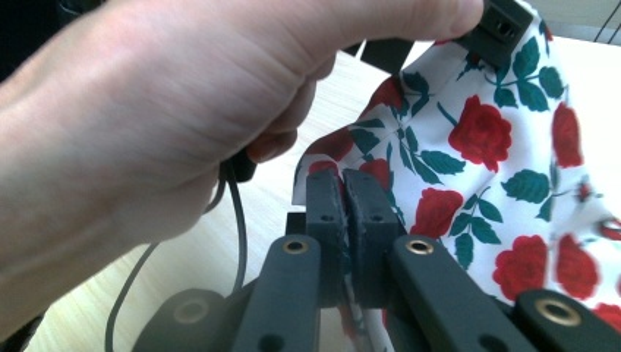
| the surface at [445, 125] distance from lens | 6.5 inches |
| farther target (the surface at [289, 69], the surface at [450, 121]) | the surface at [450, 121] |
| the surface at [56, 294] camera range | 3.4 inches |
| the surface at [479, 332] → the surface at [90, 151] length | 3.0 inches |
